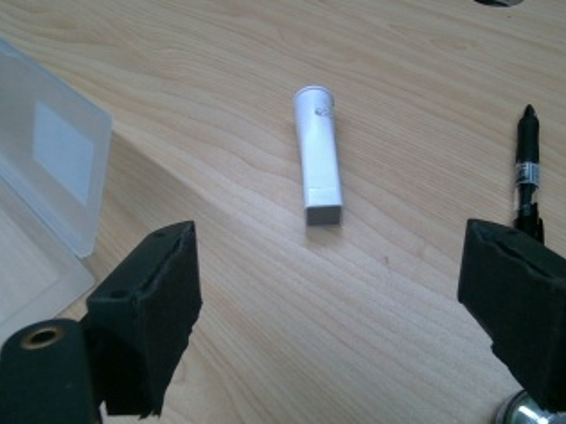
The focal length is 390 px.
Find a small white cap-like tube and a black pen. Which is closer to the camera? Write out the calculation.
Small white cap-like tube: pixel (313, 99), depth ≈ 23.0 cm
Black pen: pixel (527, 221), depth ≈ 19.7 cm
Depths: 19.7 < 23.0
Closer: black pen
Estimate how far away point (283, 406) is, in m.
0.16
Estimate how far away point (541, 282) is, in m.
0.07
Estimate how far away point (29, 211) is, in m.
0.22
